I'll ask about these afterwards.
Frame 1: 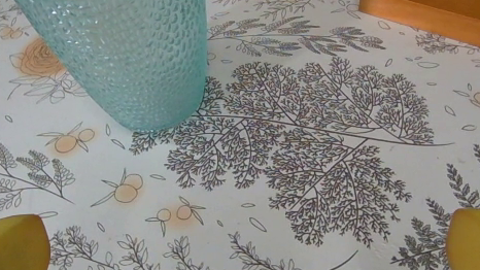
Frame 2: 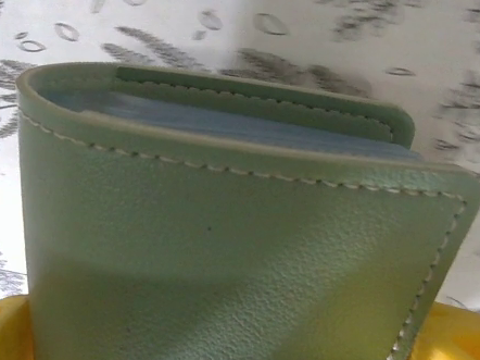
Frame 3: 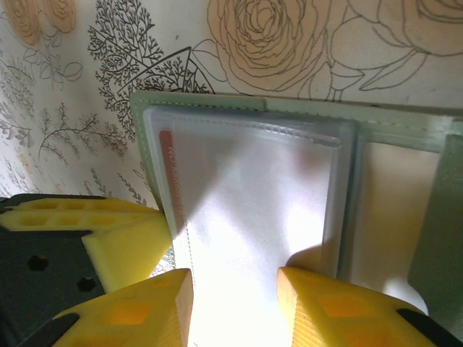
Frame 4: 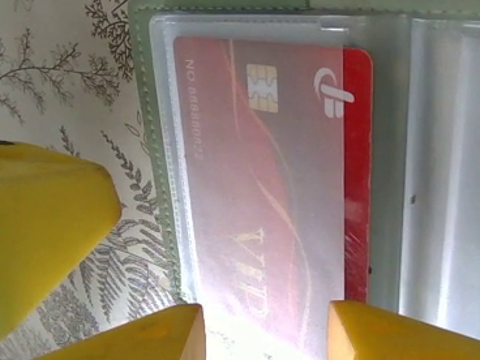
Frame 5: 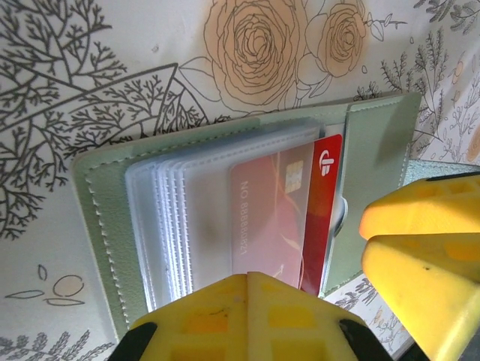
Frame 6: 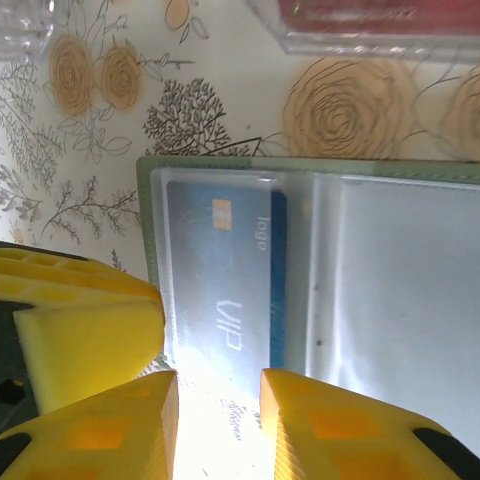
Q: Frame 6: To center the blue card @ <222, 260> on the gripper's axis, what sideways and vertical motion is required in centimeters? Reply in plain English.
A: Slide 0.2cm to the right and 0.2cm up.
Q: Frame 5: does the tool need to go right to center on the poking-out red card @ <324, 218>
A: Yep
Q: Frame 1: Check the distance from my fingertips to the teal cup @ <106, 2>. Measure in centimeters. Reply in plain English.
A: The fingertips are 8.6cm from the teal cup @ <106, 2>.
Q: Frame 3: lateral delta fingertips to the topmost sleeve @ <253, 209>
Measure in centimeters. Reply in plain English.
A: I'd say 0.5cm to the right.
